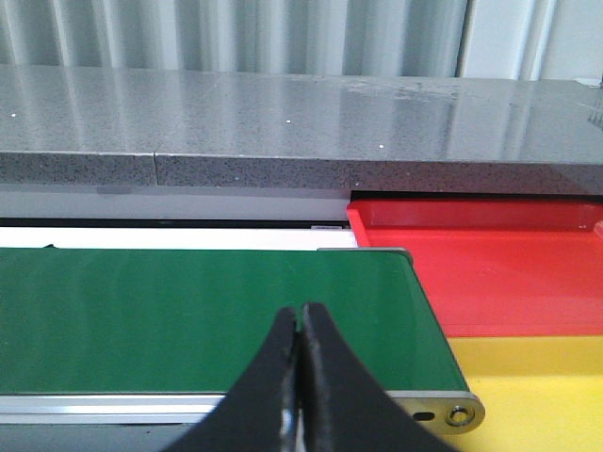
State the distance between the gripper fingertips and the yellow tray near (537, 386). [mm] A rough figure will do. Answer in JSON.
Answer: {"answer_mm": 296}
How far is the red tray near (490, 265) in front of your fingers, counting only the gripper's forward direction? [mm] A rough figure will do. Answer in JSON.
Answer: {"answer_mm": 345}
Compute the lateral displacement of the red tray near (490, 265) from the center of the fingertips. [mm] A rough figure will do. Answer in JSON. Use signs: + is right.
Answer: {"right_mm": 196}
